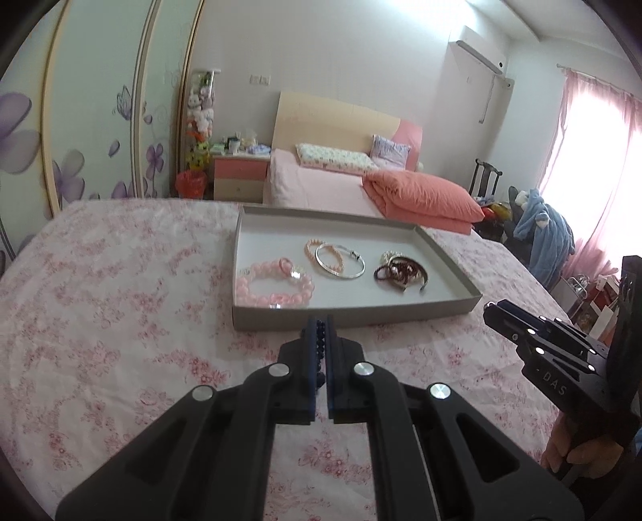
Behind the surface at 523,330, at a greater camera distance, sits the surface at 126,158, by 87.1 centimetres.
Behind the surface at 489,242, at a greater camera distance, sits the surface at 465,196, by 73.4 centimetres.
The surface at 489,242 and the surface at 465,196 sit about 92.2 centimetres from each other.
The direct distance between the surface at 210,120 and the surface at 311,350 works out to 218.1 centimetres.
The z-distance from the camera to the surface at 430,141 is 230.6 centimetres.
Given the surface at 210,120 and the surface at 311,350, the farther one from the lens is the surface at 210,120.
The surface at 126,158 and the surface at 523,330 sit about 166.5 centimetres from each other.
